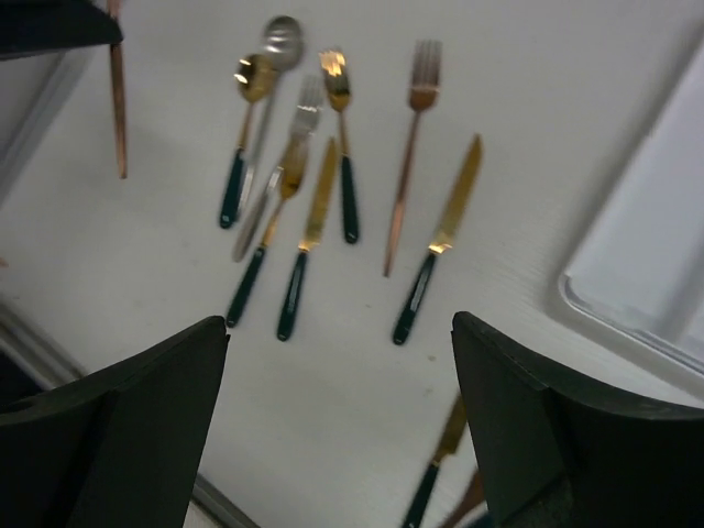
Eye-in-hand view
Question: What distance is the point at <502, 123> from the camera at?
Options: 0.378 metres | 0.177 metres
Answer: 0.378 metres

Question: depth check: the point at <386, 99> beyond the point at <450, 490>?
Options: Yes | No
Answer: Yes

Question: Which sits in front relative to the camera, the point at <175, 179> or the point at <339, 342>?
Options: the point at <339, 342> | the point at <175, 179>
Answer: the point at <339, 342>

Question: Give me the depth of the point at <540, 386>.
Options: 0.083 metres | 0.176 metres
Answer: 0.083 metres

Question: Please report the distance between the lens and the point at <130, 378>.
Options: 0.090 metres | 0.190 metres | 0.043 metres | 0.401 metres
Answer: 0.090 metres

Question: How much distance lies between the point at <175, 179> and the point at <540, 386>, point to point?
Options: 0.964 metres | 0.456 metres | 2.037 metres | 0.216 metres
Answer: 0.456 metres

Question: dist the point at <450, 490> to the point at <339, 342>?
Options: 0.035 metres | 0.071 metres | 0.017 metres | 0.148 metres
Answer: 0.148 metres

